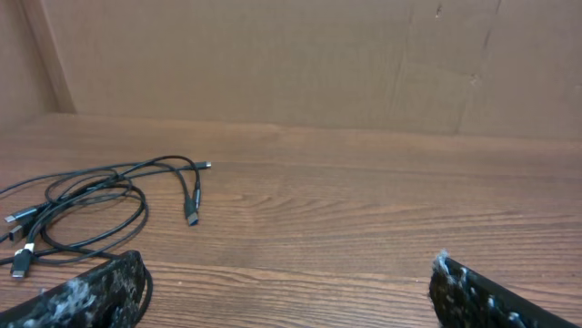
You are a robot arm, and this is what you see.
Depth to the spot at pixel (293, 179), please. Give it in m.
0.445
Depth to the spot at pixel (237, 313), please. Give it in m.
0.257
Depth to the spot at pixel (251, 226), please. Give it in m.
0.353
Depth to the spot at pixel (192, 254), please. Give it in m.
0.312
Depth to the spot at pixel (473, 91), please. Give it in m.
0.570
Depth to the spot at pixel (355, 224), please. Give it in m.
0.361
